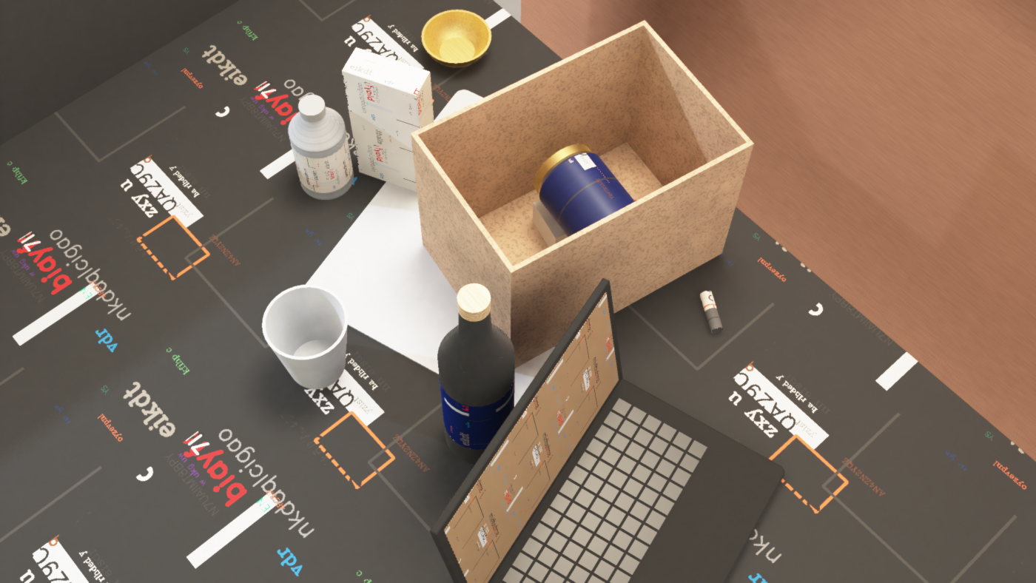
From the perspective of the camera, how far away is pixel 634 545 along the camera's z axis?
1.30 metres

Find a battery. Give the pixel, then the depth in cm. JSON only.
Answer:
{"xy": [711, 311], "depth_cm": 144.2}

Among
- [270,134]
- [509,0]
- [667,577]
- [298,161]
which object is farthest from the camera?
[509,0]

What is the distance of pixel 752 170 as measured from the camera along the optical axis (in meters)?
1.98

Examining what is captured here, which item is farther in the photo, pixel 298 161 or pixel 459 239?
pixel 298 161

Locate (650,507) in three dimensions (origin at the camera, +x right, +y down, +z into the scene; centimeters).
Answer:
(14.1, 23.0, 132.5)

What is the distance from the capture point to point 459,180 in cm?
142.3

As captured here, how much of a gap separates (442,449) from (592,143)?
1.399 feet

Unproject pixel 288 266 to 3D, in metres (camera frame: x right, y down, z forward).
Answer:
(-0.274, -0.030, 1.483)

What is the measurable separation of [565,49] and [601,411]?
1.01 meters

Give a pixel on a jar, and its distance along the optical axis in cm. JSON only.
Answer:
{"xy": [579, 189], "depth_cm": 138.9}

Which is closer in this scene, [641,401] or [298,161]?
[641,401]

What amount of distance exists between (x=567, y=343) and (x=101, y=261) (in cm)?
61.5

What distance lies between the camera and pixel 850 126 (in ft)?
5.67

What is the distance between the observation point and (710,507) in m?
1.33

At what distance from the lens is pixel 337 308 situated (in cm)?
136.1

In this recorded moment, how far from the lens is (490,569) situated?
126.8 centimetres

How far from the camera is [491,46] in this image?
5.433 feet

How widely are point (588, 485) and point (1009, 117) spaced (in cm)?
67.8
